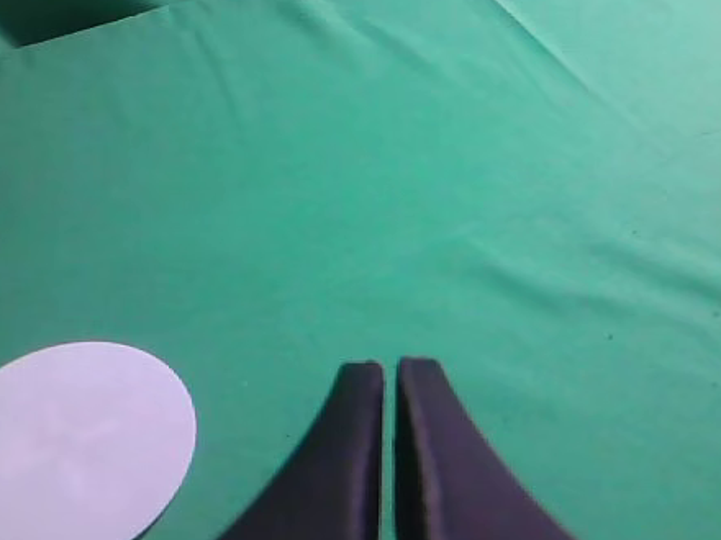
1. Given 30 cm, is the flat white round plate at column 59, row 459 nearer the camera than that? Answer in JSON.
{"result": false}
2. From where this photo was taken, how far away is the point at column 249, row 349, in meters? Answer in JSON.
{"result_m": 0.413}
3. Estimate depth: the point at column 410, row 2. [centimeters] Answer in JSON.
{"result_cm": 62.9}
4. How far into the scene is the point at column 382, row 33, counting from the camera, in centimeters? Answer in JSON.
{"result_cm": 60.2}
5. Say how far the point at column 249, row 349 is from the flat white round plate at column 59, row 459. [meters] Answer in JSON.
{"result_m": 0.098}
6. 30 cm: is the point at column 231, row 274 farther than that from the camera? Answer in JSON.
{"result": true}
